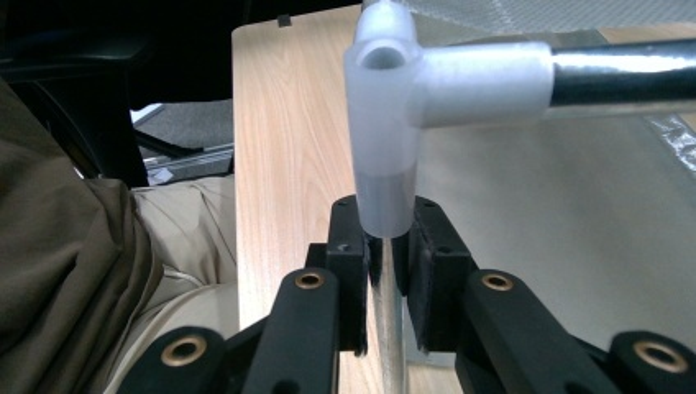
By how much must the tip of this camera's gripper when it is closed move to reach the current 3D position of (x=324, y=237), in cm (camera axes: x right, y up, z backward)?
(-2.7, -2.5, -16.9)

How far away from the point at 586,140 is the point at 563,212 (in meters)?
0.10

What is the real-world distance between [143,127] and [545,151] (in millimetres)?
1661

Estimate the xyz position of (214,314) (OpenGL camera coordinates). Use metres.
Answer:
(-0.123, -0.108, -0.326)

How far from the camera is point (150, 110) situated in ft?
5.13

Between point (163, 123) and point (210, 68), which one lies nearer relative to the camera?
point (210, 68)

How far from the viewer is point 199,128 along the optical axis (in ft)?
4.92

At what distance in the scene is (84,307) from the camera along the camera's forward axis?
28.7 cm

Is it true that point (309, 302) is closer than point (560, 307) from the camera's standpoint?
Yes

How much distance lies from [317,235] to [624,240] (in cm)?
22.2

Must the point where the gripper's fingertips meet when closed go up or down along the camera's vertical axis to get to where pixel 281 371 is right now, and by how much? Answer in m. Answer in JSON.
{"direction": "down", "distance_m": 0.017}

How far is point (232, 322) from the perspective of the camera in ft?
1.03

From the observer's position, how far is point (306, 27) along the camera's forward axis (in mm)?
565

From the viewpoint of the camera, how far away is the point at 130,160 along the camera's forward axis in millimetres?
583

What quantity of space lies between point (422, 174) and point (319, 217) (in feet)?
0.33

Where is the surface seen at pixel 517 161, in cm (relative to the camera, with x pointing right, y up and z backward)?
(15.0, 3.1, -31.5)

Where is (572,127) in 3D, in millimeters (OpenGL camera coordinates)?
(213, 66, -338)

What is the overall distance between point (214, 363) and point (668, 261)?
0.30 meters

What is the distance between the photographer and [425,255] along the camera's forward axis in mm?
76

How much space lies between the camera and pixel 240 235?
29.3cm

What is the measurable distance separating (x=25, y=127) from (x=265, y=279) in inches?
10.38

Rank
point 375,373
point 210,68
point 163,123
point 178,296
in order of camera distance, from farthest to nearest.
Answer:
point 163,123
point 210,68
point 178,296
point 375,373

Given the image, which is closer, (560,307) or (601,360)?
(601,360)

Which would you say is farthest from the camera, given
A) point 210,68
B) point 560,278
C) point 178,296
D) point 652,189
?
point 210,68

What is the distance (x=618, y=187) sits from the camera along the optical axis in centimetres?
28.3

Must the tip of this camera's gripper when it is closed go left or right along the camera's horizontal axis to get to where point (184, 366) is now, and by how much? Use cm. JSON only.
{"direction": "left", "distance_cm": 3.3}

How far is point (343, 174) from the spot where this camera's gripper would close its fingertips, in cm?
21.8
